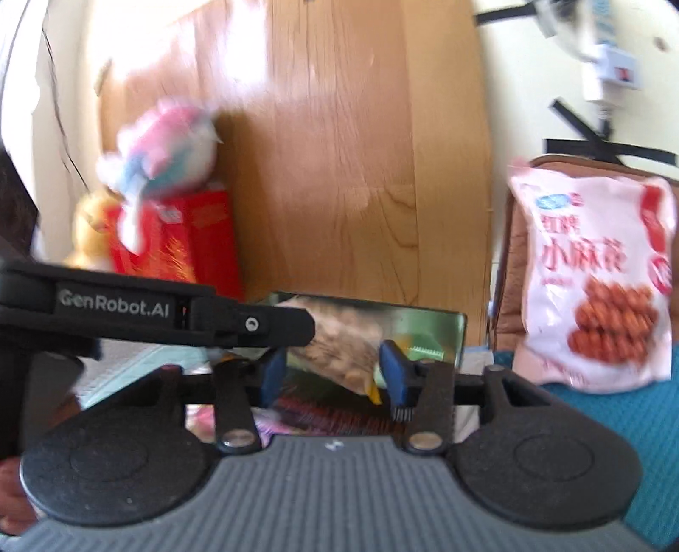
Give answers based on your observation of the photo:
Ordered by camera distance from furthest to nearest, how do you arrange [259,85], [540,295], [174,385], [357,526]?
1. [259,85]
2. [540,295]
3. [174,385]
4. [357,526]

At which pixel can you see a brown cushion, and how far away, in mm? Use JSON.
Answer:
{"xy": [514, 263], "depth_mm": 330}

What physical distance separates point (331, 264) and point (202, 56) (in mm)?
392

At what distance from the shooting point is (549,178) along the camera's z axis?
26.1 centimetres

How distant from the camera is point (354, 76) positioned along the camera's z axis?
32.5 centimetres

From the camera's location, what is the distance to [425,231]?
1.191 feet

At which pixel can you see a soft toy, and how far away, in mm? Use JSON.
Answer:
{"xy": [170, 145], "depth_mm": 321}

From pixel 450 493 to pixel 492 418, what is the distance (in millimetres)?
27

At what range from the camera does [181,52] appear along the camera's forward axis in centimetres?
39.7

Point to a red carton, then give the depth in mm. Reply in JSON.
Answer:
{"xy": [200, 238], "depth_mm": 385}

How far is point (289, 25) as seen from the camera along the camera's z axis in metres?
0.330

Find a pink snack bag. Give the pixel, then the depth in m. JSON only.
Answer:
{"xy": [594, 276], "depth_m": 0.217}

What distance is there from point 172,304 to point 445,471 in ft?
0.258

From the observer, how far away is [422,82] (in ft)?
0.979

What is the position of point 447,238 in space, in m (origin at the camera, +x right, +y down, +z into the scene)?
(0.138, -0.040, 0.357)

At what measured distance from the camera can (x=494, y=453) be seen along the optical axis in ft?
0.156

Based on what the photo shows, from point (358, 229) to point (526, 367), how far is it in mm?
254

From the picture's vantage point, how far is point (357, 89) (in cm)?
32.9

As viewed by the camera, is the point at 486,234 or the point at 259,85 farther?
the point at 259,85

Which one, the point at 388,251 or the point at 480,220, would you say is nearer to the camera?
the point at 480,220

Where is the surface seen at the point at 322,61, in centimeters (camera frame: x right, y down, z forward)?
(-1.0, -26.3, 33.3)
